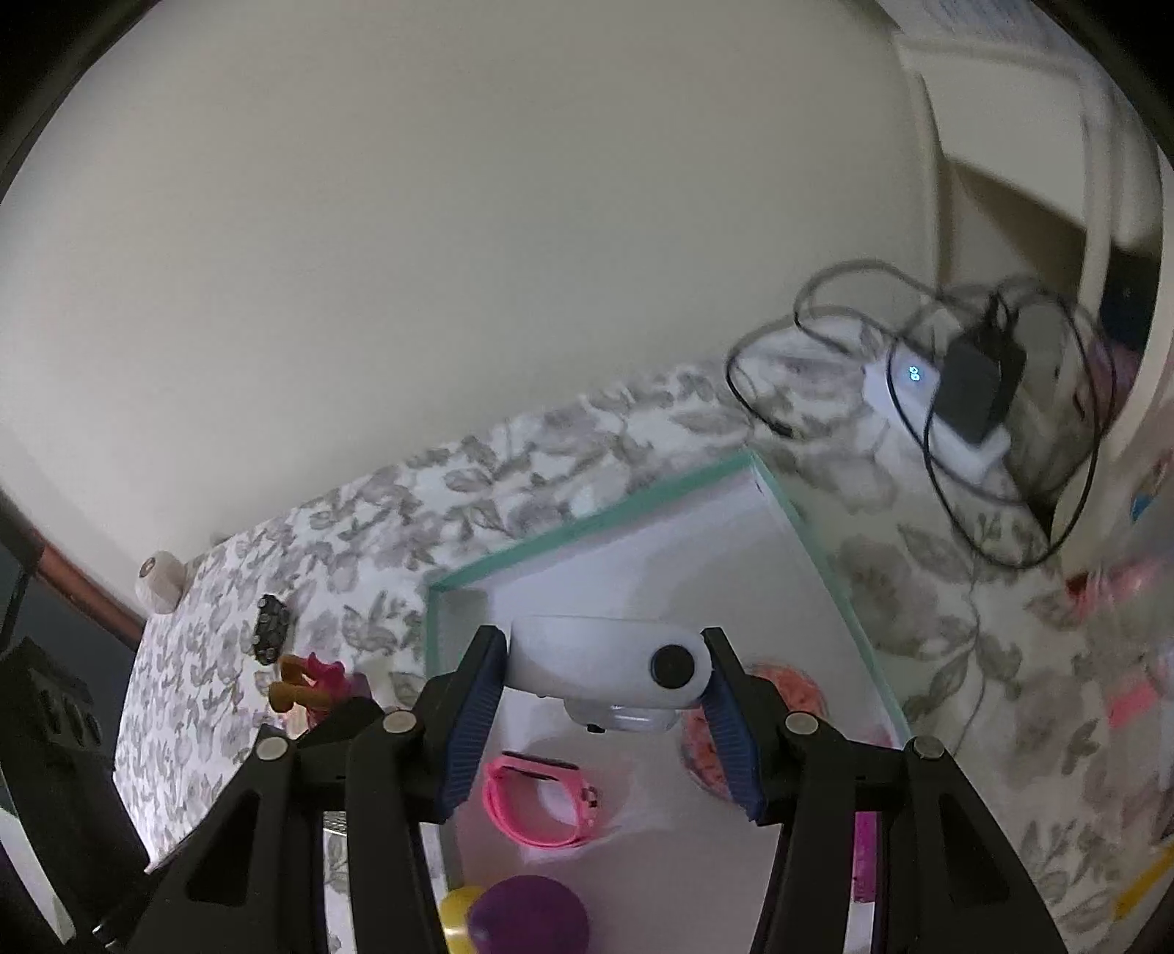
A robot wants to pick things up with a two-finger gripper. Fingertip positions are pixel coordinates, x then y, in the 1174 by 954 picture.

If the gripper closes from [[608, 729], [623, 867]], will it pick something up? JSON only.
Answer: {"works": false, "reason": "misses"}

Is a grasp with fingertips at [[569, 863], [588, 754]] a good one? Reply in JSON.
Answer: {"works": true}

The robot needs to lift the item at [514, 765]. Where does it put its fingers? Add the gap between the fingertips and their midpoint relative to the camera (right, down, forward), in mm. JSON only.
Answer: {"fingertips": [[529, 862], [556, 741]], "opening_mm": 71, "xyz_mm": [-27, 148, 199]}

